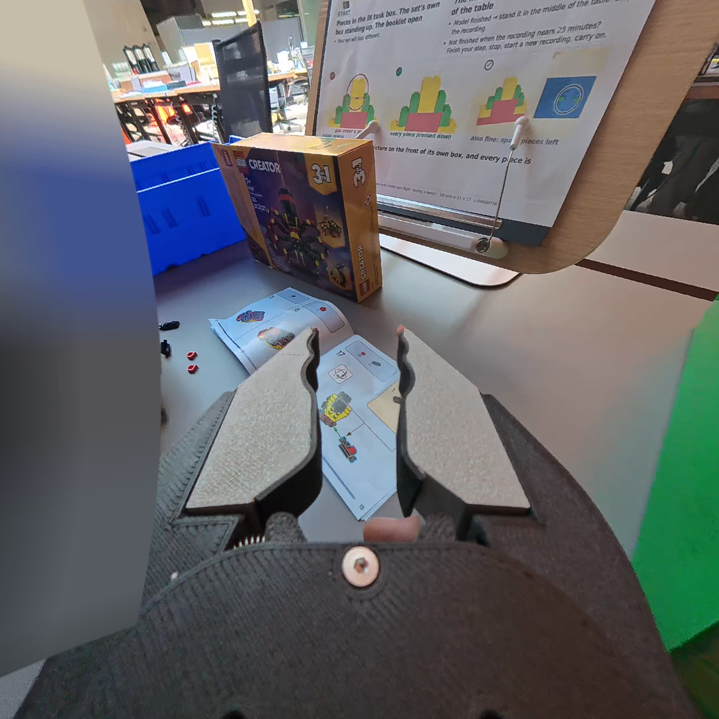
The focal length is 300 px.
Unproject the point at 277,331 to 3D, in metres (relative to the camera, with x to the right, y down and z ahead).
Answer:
(-0.076, -0.026, 0.280)

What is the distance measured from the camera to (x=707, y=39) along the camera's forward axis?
0.172 m

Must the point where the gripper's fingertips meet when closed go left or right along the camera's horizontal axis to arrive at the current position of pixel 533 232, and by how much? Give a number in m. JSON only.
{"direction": "right", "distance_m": 0.139}

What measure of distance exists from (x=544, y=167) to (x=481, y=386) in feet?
0.568

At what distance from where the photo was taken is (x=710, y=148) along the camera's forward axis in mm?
1231

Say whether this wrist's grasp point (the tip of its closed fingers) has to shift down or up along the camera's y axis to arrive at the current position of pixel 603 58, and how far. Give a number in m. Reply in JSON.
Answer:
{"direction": "up", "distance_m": 0.184}

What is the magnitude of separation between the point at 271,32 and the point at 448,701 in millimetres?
7481

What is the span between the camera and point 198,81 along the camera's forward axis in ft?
13.620

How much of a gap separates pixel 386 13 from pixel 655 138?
257 mm

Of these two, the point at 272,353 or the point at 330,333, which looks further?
the point at 330,333

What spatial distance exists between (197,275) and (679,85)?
1.587ft

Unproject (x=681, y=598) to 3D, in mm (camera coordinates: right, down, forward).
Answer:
(103, 76, 96)

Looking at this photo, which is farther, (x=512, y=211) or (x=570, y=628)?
(x=512, y=211)

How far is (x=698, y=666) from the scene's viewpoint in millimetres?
85

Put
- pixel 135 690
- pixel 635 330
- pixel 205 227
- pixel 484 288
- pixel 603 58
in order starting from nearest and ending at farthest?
pixel 135 690 < pixel 603 58 < pixel 635 330 < pixel 484 288 < pixel 205 227

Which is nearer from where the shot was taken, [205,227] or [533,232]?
[533,232]

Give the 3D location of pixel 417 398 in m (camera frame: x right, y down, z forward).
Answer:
(0.018, 0.012, 0.092)

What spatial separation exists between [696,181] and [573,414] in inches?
78.55

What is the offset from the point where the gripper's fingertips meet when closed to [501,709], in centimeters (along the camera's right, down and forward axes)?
(1.8, 5.7, -11.6)

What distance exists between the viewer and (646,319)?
27.1 centimetres

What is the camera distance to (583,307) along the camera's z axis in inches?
11.43

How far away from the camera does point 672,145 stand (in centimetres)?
142.1

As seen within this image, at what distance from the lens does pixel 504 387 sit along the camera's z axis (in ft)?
0.777

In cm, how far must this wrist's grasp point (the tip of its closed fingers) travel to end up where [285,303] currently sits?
19.6

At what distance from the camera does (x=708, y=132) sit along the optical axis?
112.1cm

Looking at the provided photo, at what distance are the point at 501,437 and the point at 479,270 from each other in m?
0.312

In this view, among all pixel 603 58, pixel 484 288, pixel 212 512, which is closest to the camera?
pixel 212 512
